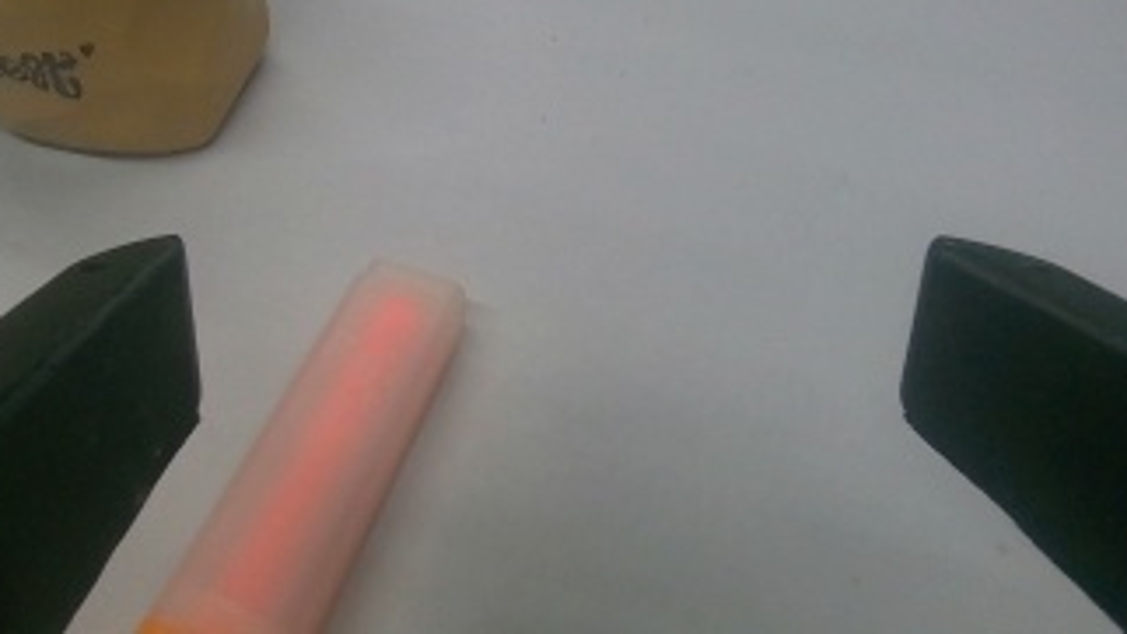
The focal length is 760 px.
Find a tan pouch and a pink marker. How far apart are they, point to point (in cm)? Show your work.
Tan pouch: pixel (92, 12), depth ≈ 16.9 cm
Pink marker: pixel (260, 572), depth ≈ 12.5 cm
Offset in the image plane ≈ 11.6 cm
Depth offset = 16.9 − 12.5 = 4.4 cm
Straight-line distance = √(offset in the image plane² + depth offset²) = √(11.6² + 4.4²) = 12.4 cm
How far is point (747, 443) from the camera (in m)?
0.157
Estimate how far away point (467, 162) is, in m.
0.207
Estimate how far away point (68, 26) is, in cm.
17.1
